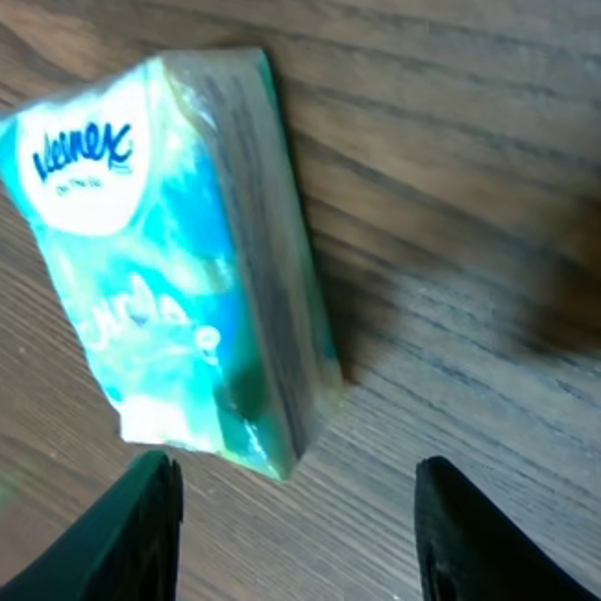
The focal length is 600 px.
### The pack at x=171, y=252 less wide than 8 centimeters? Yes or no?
Yes.

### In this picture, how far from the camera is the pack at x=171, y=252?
9.5 centimeters.

